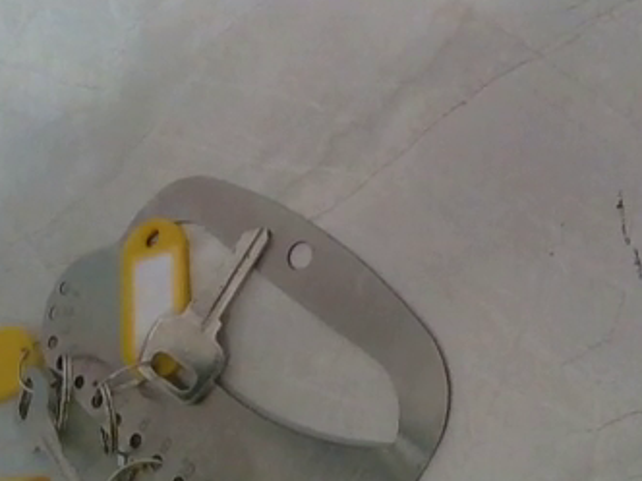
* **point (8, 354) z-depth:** 26 cm
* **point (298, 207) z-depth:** 22 cm
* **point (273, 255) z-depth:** 22 cm
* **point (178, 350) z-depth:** 23 cm
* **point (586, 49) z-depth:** 18 cm
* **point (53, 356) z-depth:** 26 cm
